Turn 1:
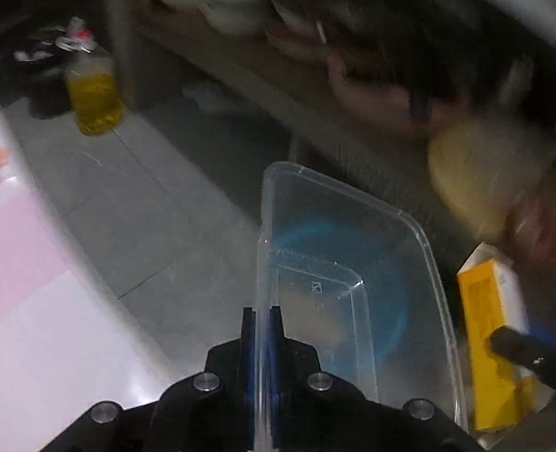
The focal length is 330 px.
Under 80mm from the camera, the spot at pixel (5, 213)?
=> no
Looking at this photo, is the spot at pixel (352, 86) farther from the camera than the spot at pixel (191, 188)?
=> no
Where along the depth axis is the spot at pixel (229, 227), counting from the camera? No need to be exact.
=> about 772mm
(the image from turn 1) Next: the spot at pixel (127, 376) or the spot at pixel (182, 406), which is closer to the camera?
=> the spot at pixel (182, 406)
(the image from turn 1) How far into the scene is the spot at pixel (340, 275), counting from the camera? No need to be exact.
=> about 194mm
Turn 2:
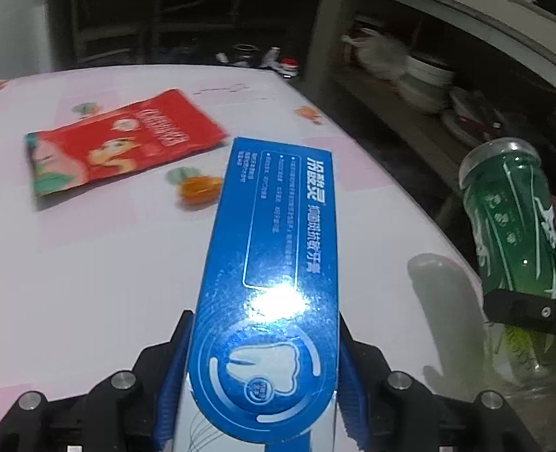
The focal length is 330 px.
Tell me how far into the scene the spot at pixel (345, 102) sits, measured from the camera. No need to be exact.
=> about 1127mm
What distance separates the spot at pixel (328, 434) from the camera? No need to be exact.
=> about 81mm
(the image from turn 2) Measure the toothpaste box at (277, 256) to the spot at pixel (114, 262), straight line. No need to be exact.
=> about 151mm
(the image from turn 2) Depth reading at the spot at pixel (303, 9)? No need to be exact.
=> about 1259mm
